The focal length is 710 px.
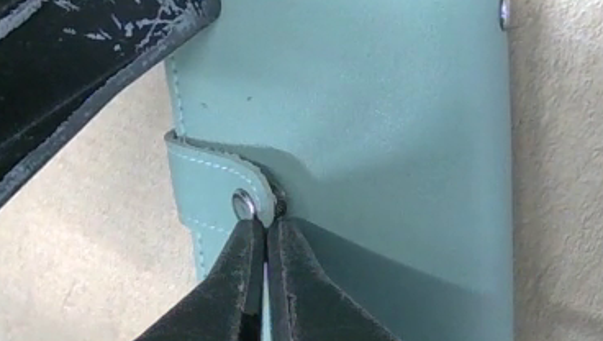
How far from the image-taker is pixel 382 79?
0.130 m

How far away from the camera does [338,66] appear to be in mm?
134

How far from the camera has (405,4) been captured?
0.403 ft

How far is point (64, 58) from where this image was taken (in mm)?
128

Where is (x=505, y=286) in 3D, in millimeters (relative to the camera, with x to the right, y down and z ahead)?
(38, 21, 134)

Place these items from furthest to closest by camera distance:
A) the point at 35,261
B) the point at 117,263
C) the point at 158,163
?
the point at 35,261 → the point at 117,263 → the point at 158,163

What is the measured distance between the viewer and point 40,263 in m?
0.252

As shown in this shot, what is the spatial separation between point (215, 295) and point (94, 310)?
6.17 inches

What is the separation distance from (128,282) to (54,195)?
0.039 metres

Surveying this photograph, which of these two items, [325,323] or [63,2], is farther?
[63,2]

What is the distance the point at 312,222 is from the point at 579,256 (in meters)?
0.052

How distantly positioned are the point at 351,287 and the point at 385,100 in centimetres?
4.1

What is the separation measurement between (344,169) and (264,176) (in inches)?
0.82

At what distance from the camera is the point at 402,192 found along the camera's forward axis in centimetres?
13.5

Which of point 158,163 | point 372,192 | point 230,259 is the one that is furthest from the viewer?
point 158,163

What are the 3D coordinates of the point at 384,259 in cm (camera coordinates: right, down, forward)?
(1.6, 1.8, 14.1)

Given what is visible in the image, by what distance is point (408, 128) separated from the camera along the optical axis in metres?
0.130

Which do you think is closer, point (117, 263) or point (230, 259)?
point (230, 259)

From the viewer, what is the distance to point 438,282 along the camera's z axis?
13.6 centimetres

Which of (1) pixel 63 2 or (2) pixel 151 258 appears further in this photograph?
(2) pixel 151 258

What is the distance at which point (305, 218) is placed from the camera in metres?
0.150

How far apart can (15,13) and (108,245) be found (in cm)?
11.7

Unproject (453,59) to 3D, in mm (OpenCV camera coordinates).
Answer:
(26, -19, 122)
